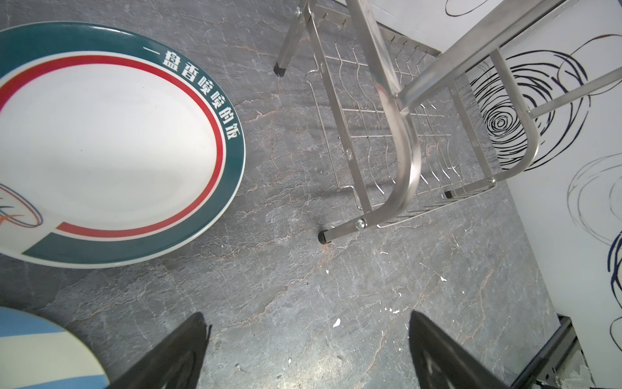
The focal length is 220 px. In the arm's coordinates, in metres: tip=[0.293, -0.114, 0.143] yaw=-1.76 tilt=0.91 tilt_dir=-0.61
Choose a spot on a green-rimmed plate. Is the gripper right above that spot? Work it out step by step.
Green-rimmed plate: pixel (111, 144)
Where the gripper would land: (239, 300)
Error right in the picture ≈ -0.124 m
Error up in the picture ≈ 0.122 m
Picture right, in the arm's axes = (cos(yaw), sin(yaw)) = (cos(-1.76), sin(-1.76)) = (-0.188, -0.982)
Picture up, in the arm's axes = (-sin(yaw), cos(yaw)) = (0.982, -0.188)
Move = error right × picture right + error up × picture up = -0.124 × (-0.188, -0.982) + 0.122 × (0.982, -0.188) = (0.143, 0.099) m
Goal = tip + move = (0.293, -0.114) + (0.143, 0.099) = (0.436, -0.015) m
Length of the move = √(0.143² + 0.099²) = 0.174 m
Lined up (within 0.02 m)? 0.174 ≥ 0.02, so no
